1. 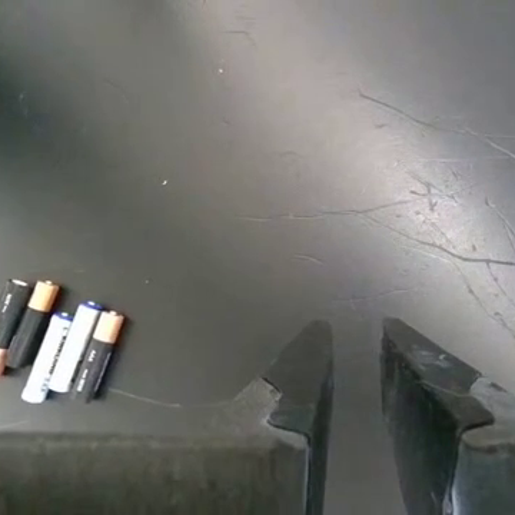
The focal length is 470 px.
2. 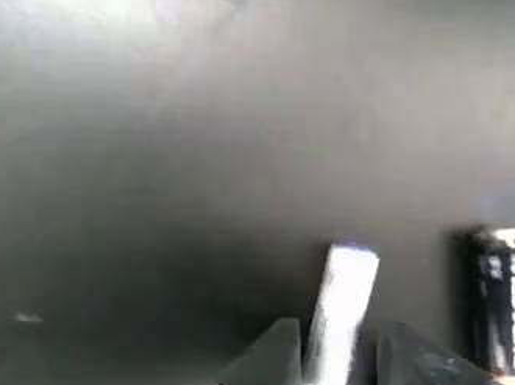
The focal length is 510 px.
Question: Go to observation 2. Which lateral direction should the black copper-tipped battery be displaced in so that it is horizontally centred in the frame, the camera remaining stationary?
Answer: left

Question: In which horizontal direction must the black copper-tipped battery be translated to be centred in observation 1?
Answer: right

